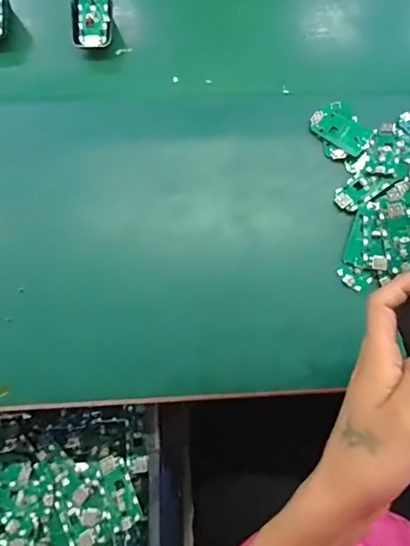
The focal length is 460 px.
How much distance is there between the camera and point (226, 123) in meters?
0.476

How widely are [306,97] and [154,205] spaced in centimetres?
20.4

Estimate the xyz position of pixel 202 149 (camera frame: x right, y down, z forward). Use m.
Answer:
(-0.002, -0.129, 0.469)

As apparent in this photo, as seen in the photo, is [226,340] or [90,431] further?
[90,431]

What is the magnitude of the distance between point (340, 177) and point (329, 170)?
14 mm

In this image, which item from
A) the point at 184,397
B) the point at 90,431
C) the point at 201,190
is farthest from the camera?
the point at 90,431

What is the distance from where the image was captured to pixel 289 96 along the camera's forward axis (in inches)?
18.88

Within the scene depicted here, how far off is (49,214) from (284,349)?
0.266 meters

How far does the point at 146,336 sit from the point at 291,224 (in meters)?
0.171

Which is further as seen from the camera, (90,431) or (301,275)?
(90,431)

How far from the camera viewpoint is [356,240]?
1.410ft

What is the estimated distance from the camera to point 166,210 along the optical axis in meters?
0.463

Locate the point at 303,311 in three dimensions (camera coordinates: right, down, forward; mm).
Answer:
(93, 35, 434)

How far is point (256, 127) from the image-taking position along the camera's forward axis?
18.55 inches

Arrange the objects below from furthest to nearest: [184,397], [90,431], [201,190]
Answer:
[90,431] → [201,190] → [184,397]

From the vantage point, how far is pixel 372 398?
277 mm

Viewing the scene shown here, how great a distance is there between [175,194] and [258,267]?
0.112m

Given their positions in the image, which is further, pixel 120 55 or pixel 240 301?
pixel 120 55

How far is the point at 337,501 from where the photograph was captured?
27.9 centimetres

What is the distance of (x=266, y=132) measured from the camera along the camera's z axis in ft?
1.536

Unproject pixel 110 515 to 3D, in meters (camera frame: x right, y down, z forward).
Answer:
(-0.087, 0.226, 0.488)

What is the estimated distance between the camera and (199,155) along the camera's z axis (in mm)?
469

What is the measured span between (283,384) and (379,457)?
0.160 metres
